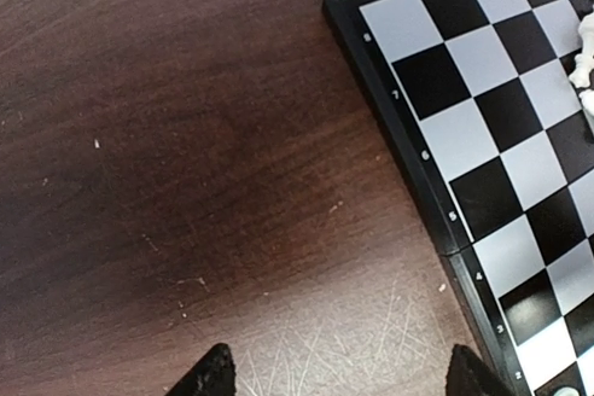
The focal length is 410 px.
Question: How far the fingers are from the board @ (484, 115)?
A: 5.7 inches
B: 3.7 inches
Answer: A

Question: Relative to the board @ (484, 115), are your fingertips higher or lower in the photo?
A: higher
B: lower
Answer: B

